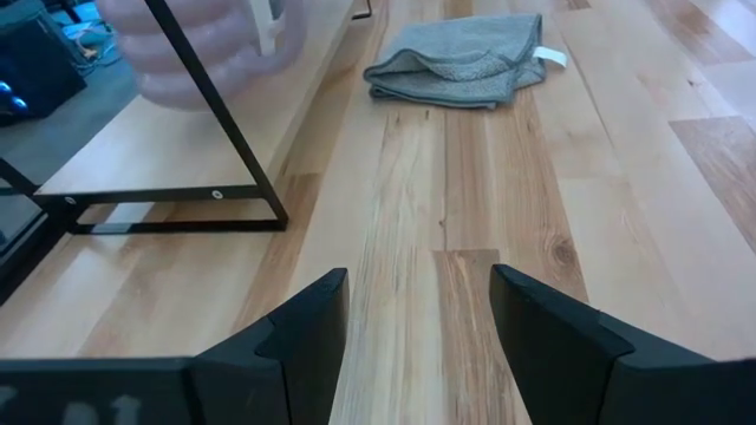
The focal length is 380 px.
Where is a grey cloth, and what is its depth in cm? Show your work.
Location: (457, 63)
Edges: (366, 68), (540, 59)
Size in pixels = √((540 - 366)² + (68 - 59)²) = 174 px
Real size ≈ 16.8 cm
Depth = focal length × real size / size in pixels = 380 × 16.8 / 174 = 36.7 cm
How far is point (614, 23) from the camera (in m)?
0.402
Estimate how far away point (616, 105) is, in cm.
31.0
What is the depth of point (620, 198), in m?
0.245
